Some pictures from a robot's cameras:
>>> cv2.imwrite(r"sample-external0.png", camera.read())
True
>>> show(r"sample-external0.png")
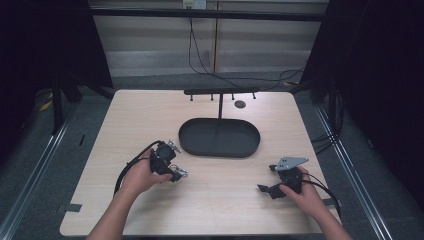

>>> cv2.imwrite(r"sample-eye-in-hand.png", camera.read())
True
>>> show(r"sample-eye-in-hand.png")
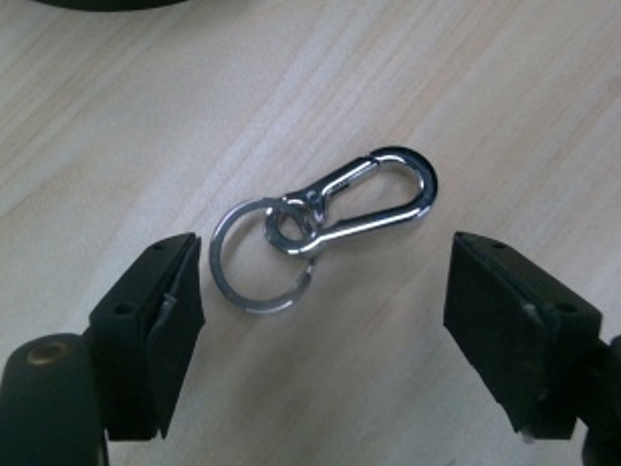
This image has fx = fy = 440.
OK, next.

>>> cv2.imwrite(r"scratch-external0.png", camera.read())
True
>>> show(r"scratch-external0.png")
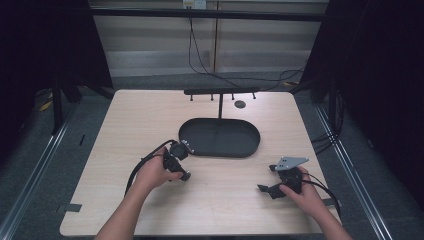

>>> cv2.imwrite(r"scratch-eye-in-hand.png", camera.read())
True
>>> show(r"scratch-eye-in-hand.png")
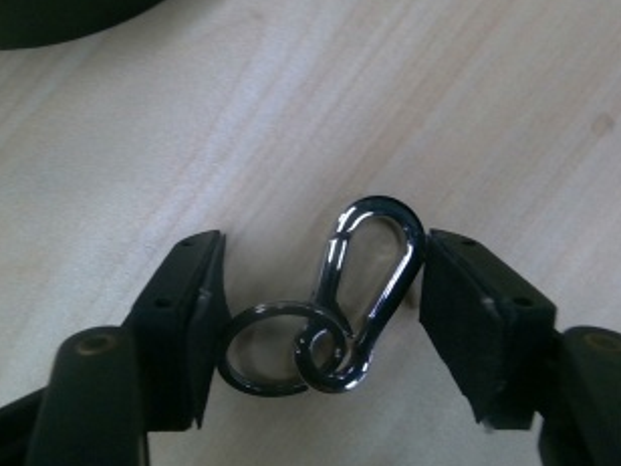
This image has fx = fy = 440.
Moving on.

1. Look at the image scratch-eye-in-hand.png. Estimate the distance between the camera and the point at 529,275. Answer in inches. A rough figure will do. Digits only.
5
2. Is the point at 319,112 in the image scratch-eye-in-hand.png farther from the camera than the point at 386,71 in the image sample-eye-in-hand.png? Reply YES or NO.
NO
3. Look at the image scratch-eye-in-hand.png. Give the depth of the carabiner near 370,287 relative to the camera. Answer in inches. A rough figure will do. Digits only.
4
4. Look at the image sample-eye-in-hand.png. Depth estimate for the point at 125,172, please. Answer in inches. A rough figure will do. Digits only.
5
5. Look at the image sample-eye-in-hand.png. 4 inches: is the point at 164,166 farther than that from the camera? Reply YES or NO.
YES
